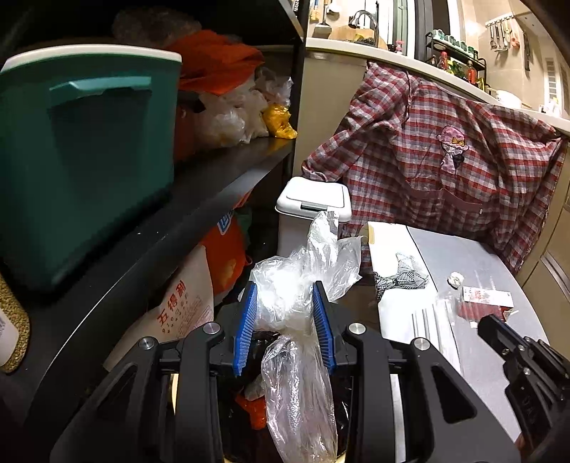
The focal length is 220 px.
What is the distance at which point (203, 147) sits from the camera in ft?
1.342

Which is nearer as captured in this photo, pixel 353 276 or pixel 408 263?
pixel 353 276

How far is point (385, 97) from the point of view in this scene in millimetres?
515

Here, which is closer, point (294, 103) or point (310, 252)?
point (310, 252)

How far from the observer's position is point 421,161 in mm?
598

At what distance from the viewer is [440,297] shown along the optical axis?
0.329 m

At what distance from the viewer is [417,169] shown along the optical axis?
609 millimetres

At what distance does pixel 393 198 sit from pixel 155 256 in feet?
2.478

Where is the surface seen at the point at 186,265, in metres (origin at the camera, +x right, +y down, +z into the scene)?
(-0.157, 0.053, 0.320)

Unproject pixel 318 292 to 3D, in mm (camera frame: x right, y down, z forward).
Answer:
(17, 32, 110)

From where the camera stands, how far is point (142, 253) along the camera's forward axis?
14.5 centimetres

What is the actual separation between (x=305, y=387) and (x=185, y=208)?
7.65 inches

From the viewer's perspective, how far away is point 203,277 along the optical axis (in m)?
0.362

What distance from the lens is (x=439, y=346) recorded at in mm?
241

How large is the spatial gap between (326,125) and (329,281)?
63.0 cm

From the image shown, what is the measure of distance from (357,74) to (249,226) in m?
0.654

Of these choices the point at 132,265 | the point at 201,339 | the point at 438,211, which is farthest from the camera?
the point at 438,211
